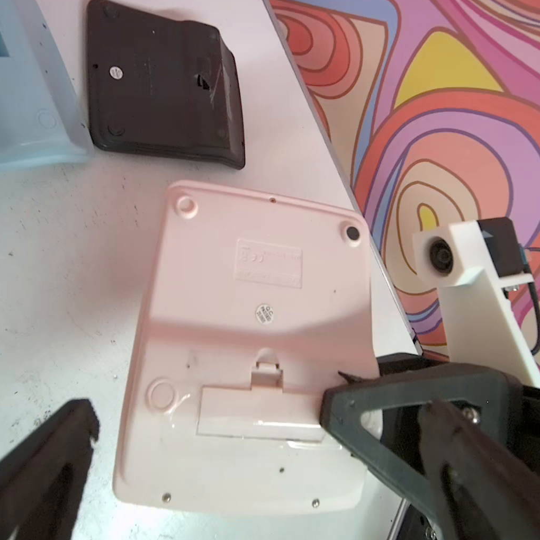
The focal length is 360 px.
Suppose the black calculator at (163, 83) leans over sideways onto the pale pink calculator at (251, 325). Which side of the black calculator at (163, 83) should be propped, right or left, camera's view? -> right
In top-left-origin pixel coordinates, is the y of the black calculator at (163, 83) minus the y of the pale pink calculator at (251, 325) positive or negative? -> negative
